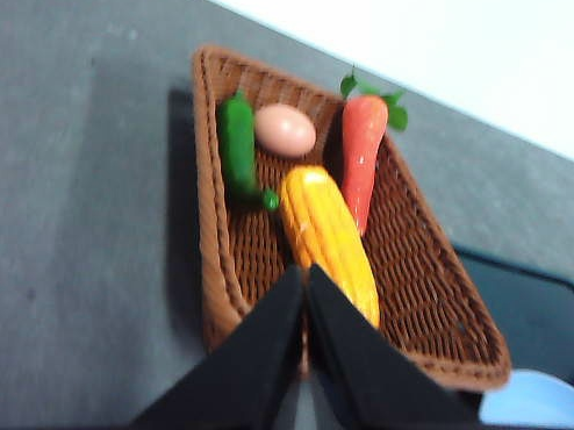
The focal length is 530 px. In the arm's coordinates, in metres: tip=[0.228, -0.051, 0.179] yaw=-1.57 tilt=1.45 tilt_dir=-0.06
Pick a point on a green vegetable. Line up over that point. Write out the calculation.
Green vegetable: at (237, 145)
Where the gripper would land: below the picture
Gap right in the picture: about 0.000 m
Gap up in the picture: about 0.250 m
Picture right, in the arm's axes = (cos(yaw), sin(yaw)) = (cos(-1.57), sin(-1.57)) = (0.001, -1.000)
Picture up, in the arm's axes = (-sin(yaw), cos(yaw)) = (1.000, 0.001)
Move = gap right * picture right + gap up * picture up = 0.000 * (0.001, -1.000) + 0.250 * (1.000, 0.001) = (0.250, 0.000) m
Target = tip + move = (0.228, -0.051) + (0.250, 0.000) = (0.478, -0.051) m
Distance to move = sqrt(0.250^2 + 0.000^2) = 0.250 m
Lined up before the move (within 0.02 m)? 0.250 >= 0.02, so no
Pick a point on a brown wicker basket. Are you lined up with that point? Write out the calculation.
Brown wicker basket: at (428, 324)
Where the gripper would land: below the picture
Gap right in the picture: about 0.159 m
Gap up in the picture: about 0.163 m
Picture right, in the arm's axes = (cos(yaw), sin(yaw)) = (cos(-1.57), sin(-1.57)) = (0.001, -1.000)
Picture up, in the arm's axes = (-sin(yaw), cos(yaw)) = (1.000, 0.001)
Move = gap right * picture right + gap up * picture up = 0.159 * (0.001, -1.000) + 0.163 * (1.000, 0.001) = (0.163, -0.159) m
Target = tip + move = (0.228, -0.051) + (0.163, -0.159) = (0.391, -0.210) m
Distance to move = sqrt(0.163^2 + (-0.159)^2) = 0.228 m
Lined up (within 0.02 m)? 0.228 >= 0.02, so no
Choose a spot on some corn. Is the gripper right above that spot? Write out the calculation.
Corn: at (329, 235)
Where the gripper would land: below the picture
Gap right in the picture: about 0.069 m
Gap up in the picture: about 0.175 m
Picture right, in the arm's axes = (cos(yaw), sin(yaw)) = (cos(-1.57), sin(-1.57)) = (0.001, -1.000)
Picture up, in the arm's axes = (-sin(yaw), cos(yaw)) = (1.000, 0.001)
Move = gap right * picture right + gap up * picture up = 0.069 * (0.001, -1.000) + 0.175 * (1.000, 0.001) = (0.175, -0.069) m
Target = tip + move = (0.228, -0.051) + (0.175, -0.069) = (0.403, -0.120) m
Distance to move = sqrt(0.175^2 + (-0.069)^2) = 0.188 m
Lined up (within 0.02 m)? 0.188 >= 0.02, so no
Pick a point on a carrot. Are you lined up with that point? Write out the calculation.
Carrot: at (363, 158)
Where the gripper would land: below the picture
Gap right in the picture: about 0.107 m
Gap up in the picture: about 0.302 m
Picture right, in the arm's axes = (cos(yaw), sin(yaw)) = (cos(-1.57), sin(-1.57)) = (0.001, -1.000)
Picture up, in the arm's axes = (-sin(yaw), cos(yaw)) = (1.000, 0.001)
Move = gap right * picture right + gap up * picture up = 0.107 * (0.001, -1.000) + 0.302 * (1.000, 0.001) = (0.302, -0.107) m
Target = tip + move = (0.228, -0.051) + (0.302, -0.107) = (0.530, -0.158) m
Distance to move = sqrt(0.302^2 + (-0.107)^2) = 0.320 m
Lined up (within 0.02 m)? 0.320 >= 0.02, so no
